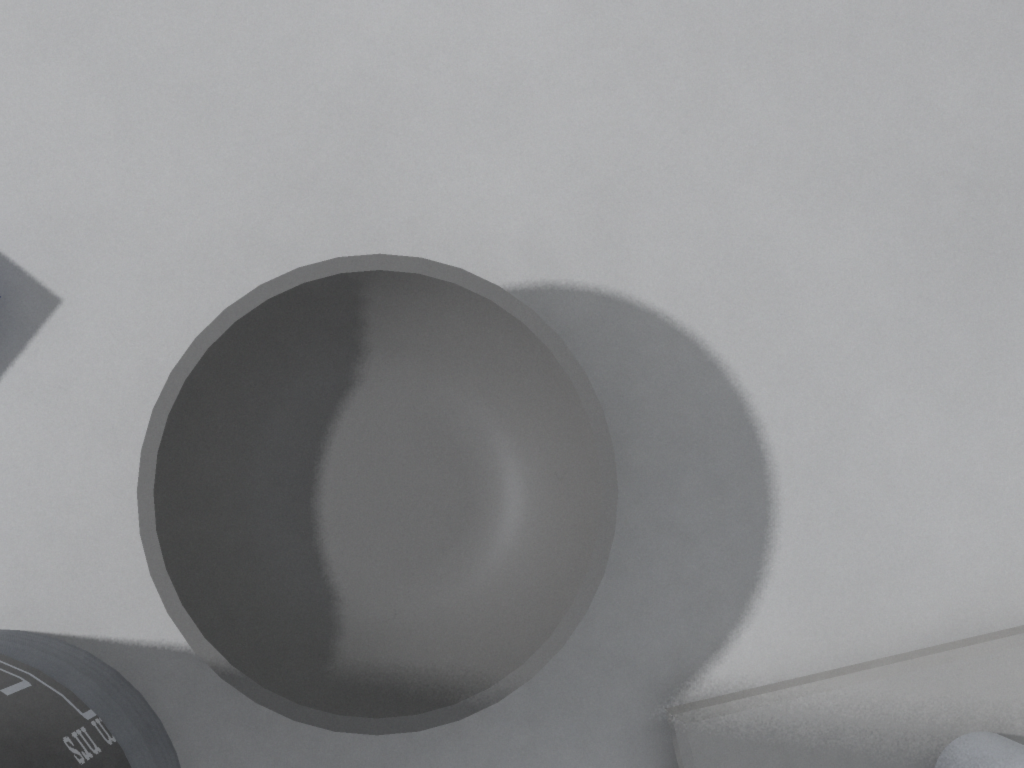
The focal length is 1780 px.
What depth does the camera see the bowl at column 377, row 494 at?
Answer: About 34.7 centimeters
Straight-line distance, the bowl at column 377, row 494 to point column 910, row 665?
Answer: About 10.7 centimeters
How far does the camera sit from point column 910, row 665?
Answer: About 33.8 centimeters
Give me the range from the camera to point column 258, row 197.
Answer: About 35.5 centimeters
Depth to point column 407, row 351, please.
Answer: About 34.6 centimeters
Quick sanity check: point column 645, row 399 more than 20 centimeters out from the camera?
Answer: Yes
